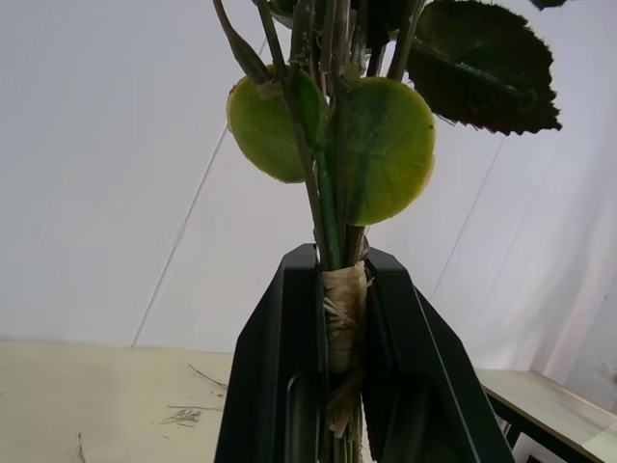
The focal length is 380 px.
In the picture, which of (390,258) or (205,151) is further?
(205,151)

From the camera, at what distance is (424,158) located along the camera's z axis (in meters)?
0.075

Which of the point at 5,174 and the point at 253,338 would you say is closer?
the point at 253,338

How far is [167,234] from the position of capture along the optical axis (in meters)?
0.525

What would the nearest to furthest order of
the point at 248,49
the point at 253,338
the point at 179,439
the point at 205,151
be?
the point at 253,338 → the point at 248,49 → the point at 179,439 → the point at 205,151

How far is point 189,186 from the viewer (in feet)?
1.701

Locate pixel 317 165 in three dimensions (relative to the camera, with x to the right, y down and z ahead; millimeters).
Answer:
(2, -14, 79)

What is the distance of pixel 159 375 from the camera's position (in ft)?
1.552

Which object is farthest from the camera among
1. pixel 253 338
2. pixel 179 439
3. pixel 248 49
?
pixel 179 439

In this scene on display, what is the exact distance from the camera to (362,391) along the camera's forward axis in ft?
0.243

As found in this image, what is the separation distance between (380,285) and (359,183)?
0.068 ft

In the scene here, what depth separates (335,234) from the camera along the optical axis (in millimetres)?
78

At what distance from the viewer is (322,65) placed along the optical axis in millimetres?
79

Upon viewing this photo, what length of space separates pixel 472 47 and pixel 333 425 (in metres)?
0.098

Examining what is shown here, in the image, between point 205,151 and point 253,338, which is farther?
point 205,151

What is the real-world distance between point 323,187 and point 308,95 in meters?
0.020

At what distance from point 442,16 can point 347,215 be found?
64 mm

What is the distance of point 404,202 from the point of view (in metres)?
0.075

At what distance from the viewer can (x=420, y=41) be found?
0.100 m

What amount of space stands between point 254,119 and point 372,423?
6.7 centimetres

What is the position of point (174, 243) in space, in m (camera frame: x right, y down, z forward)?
(-0.189, 0.014, 0.535)

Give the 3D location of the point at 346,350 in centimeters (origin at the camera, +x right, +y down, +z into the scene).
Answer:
(0.7, 2.3, 7.4)
